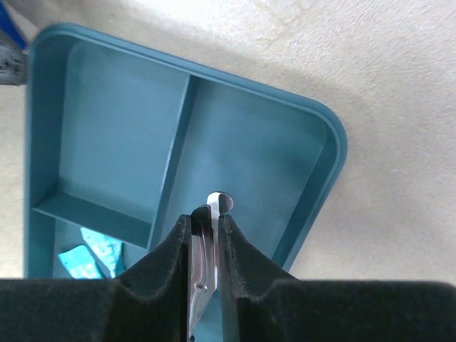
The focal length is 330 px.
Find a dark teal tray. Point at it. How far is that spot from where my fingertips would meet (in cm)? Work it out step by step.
Where the fingertips would meet: pixel (205, 219), depth ≈ 15.0 cm
Dark teal tray: pixel (155, 131), depth ≈ 18.5 cm
Forward = object depth − fingertip depth = 18.5 − 15.0 = 3.5 cm
Right of the fingertips ≈ -2.9 cm
Down from the fingertips ≈ -4.6 cm
Distance = √(forward² + right² + down²) = √(3.5² + (-2.9)² + (-4.6)²) = 6.5 cm
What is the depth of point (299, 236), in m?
0.16
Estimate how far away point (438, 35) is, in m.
0.14
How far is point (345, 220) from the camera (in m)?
0.19
